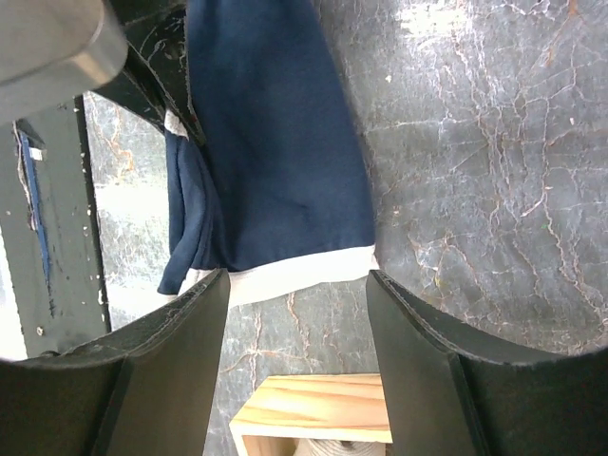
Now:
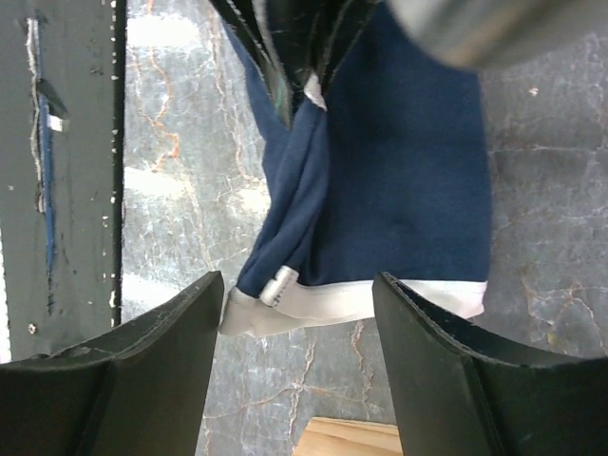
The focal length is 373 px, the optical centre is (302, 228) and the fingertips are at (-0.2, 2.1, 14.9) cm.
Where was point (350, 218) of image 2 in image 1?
[260, 210]
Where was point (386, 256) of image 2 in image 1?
[297, 237]
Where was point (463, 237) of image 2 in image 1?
[349, 211]
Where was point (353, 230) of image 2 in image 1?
[265, 219]
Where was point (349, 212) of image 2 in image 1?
[259, 205]
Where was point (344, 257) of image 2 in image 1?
[260, 244]
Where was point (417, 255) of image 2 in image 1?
[321, 232]
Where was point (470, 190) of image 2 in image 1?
[347, 172]
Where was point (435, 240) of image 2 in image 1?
[331, 217]
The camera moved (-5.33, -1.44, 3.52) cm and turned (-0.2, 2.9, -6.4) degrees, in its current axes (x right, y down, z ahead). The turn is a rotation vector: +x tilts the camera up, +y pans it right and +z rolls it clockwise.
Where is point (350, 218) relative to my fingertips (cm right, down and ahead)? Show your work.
Match in image 1: (260, 210)
Lens distortion: small
With the camera's turn undone = (260, 210) rotated by (0.2, -2.9, 6.4) degrees = (243, 203)
Shift in x = 243 - 350 = -107 px
Pixels from centre = 243 - 302 = -59 px
Depth = (focal length * move right - pixels from centre * move ahead) / shift = (373 * (-5.33) - (-59) * 3.52) / (-107) = (-1988.09 - (-207.68)) / (-107) = -1780.41 / (-107) = 16.6 cm
Right of the camera = (x - centre x) * depth / focal length = (350 - 302) * 16.6 / 373 = 2.1 cm
Down from the camera = (y - centre y) * depth / focal length = (218 - 228) * 16.6 / 373 = -0.4 cm
From the fingertips = (right, down, depth) - fingertips = (2.1, -0.4, 16.6) - (-0.2, 2.1, 14.9) = (2.3, -2.5, 1.7) cm
Between the fingers? no
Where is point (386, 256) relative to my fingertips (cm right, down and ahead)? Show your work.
Match in image 1: (297, 237)
Lens distortion: small
With the camera's turn undone = (297, 237) rotated by (0.2, -2.9, 6.4) degrees = (277, 234)
Shift in x = 277 - 386 = -109 px
Pixels from centre = 277 - 302 = -25 px
Depth = (focal length * move right - pixels from centre * move ahead) / shift = (373 * (-5.33) - (-25) * 3.52) / (-109) = (-1988.09 - (-88)) / (-109) = -1900.09 / (-109) = 17.4 cm
Right of the camera = (x - centre x) * depth / focal length = (386 - 302) * 17.4 / 373 = 3.9 cm
Down from the camera = (y - centre y) * depth / focal length = (256 - 228) * 17.4 / 373 = 1.3 cm
From the fingertips = (right, down, depth) - fingertips = (3.9, 1.3, 17.4) - (-0.2, 2.1, 14.9) = (4.1, -0.8, 2.5) cm
Between the fingers? no
